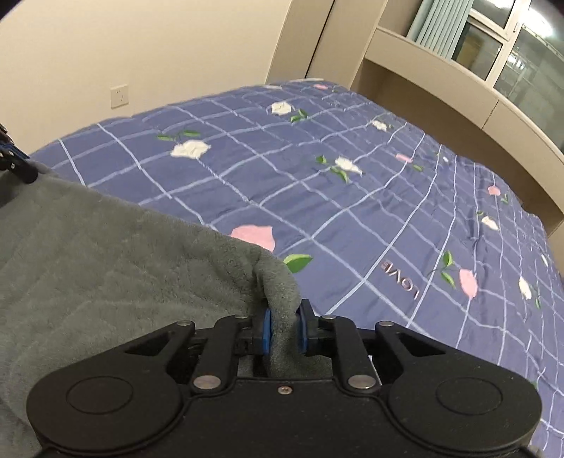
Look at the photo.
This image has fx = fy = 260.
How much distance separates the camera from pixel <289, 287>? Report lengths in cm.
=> 14.0 cm
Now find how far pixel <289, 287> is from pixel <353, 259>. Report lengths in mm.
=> 137 mm
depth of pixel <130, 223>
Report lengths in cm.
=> 17.4 cm
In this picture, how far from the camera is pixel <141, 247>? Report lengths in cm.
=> 16.5 cm
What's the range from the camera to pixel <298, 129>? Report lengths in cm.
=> 42.4 cm
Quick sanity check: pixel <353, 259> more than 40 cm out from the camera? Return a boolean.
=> false
